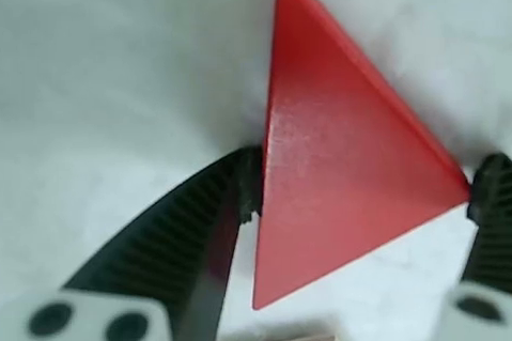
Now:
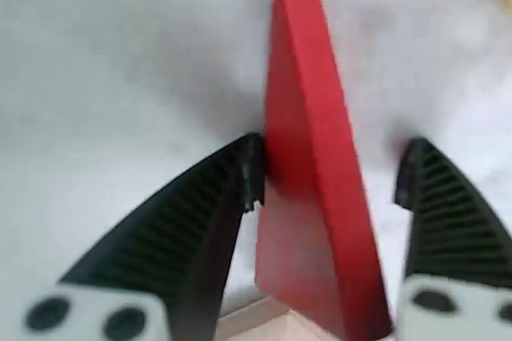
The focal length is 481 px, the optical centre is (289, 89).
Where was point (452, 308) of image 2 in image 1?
on the gripper
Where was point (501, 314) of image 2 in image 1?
on the gripper
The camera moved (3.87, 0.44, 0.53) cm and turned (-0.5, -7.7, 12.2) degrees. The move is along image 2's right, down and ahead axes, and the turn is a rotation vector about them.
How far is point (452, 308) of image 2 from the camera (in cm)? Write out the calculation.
In image 1: it moves with the camera, so can't triangulate
Depth by eye ≈ 7.4 cm
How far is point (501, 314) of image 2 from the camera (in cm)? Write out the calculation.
In image 1: it moves with the camera, so can't triangulate
Depth by eye ≈ 7.4 cm
